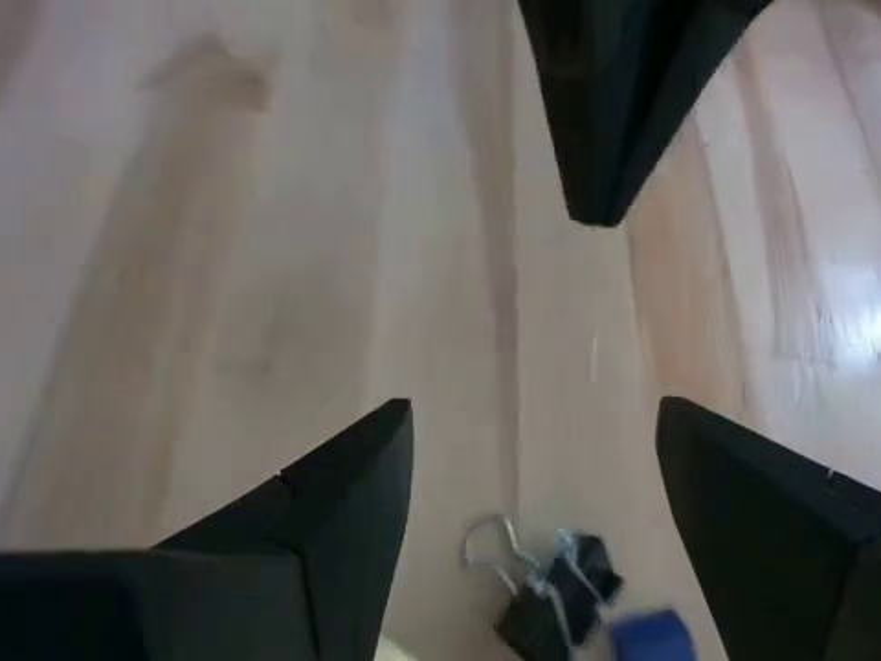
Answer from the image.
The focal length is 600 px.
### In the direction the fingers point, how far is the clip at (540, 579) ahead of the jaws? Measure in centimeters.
3.5 centimeters

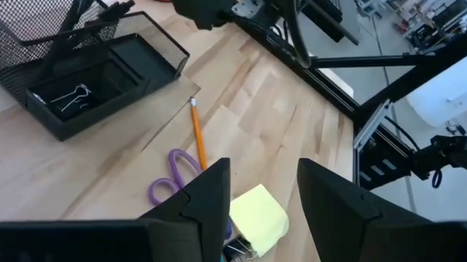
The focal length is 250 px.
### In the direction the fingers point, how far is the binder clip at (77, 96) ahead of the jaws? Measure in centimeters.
19.9 centimeters

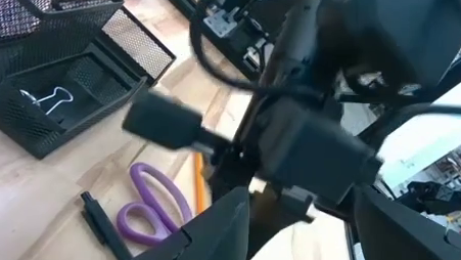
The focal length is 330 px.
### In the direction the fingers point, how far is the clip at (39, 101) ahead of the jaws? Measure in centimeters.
16.7 centimeters

